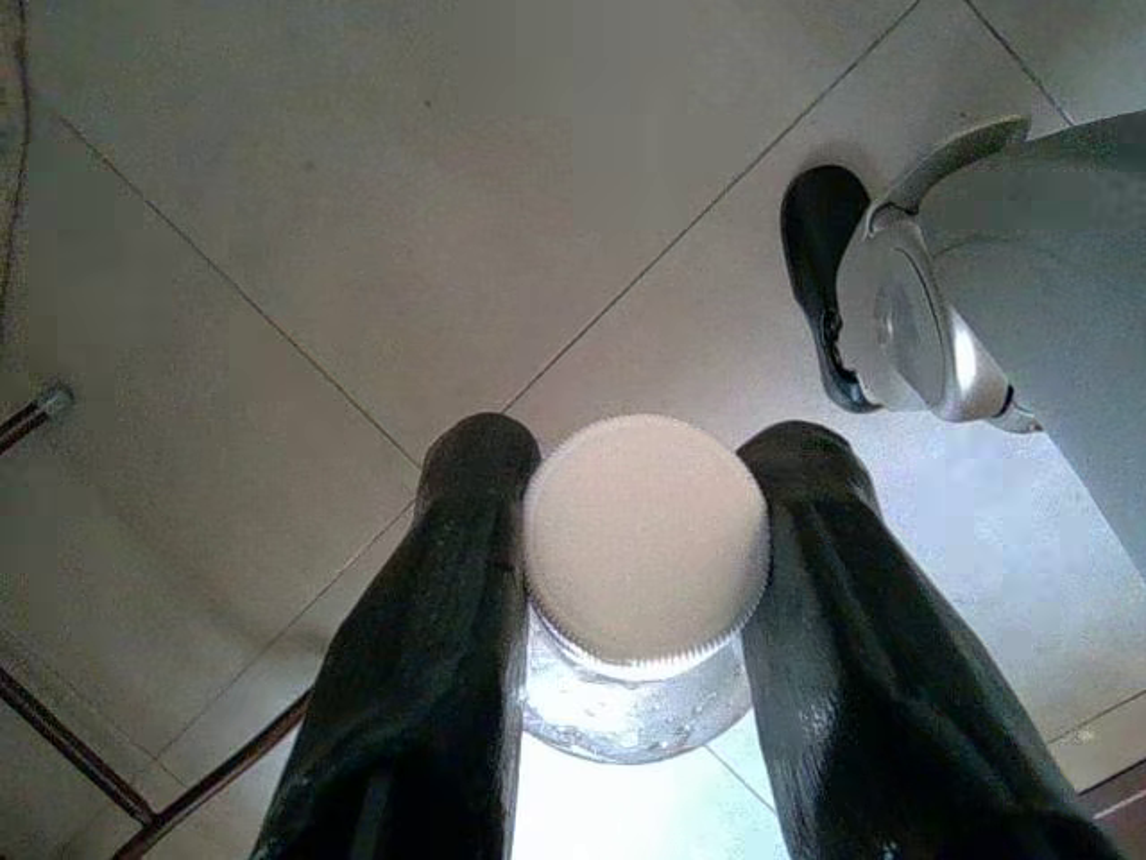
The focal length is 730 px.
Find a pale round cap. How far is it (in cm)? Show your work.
Location: (647, 515)
Edge pixels: (646, 416), (646, 678)
Size in the image = 678 - 416 = 262 px
Real size: about 2.8 cm
Distance = focal length * real size / size in the image = 730 * 2.8 / 262 = 7.8 cm
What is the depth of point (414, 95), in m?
0.588
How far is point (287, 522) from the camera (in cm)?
72.8
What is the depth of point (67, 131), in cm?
64.8
